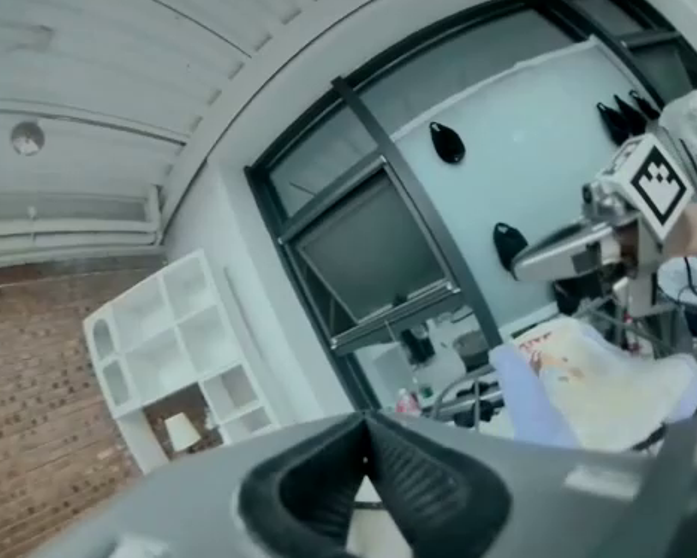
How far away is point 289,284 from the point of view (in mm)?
1401

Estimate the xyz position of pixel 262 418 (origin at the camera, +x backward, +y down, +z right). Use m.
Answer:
(-1.177, 0.845, -0.531)

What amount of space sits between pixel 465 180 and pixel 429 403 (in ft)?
4.403

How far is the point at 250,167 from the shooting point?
5.289 feet

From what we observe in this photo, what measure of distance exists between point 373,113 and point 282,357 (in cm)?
161.0

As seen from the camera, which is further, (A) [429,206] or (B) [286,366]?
(B) [286,366]

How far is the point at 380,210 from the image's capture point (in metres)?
1.297

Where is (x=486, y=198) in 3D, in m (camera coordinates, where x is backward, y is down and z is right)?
(-0.999, -0.414, 0.682)

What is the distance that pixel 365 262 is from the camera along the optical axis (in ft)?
4.706

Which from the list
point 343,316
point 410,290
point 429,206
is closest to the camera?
point 429,206

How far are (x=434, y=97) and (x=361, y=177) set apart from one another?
0.716 metres

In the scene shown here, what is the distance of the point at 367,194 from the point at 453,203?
0.488 m

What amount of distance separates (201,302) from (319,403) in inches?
36.37

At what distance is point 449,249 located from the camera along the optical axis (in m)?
0.997

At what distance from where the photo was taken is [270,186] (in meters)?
1.699

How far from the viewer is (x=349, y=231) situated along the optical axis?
1.407 meters

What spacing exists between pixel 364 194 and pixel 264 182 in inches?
34.73

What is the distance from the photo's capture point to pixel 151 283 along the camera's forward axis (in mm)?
1055

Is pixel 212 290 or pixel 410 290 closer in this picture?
pixel 212 290

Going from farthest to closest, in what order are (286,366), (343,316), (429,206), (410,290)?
(343,316), (410,290), (286,366), (429,206)

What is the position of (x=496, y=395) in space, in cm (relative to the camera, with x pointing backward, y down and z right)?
(-96.9, 60.9, 79.0)

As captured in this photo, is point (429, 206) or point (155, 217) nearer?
point (429, 206)

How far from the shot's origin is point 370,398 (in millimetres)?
1417
